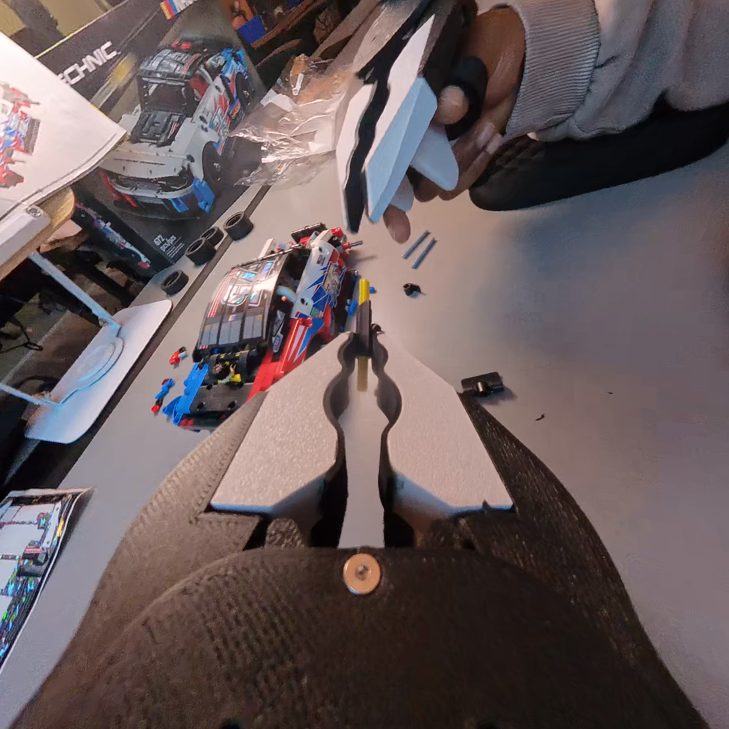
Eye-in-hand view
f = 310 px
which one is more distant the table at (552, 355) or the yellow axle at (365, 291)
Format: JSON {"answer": "table"}
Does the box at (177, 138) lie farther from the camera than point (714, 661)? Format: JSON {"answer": true}
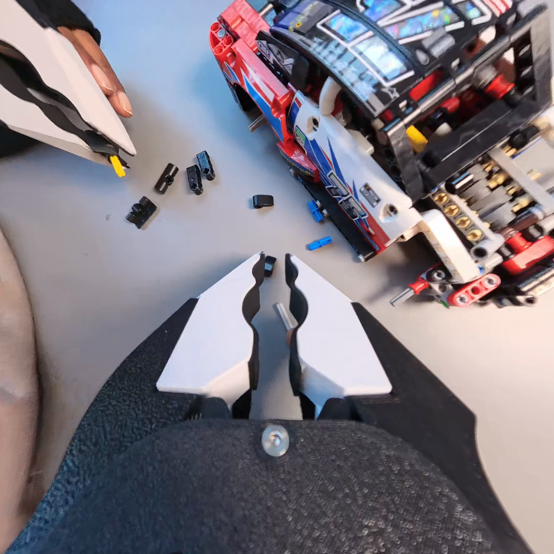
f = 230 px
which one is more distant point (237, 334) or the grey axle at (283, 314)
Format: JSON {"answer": "grey axle at (283, 314)"}
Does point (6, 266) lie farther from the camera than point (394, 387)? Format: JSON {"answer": true}
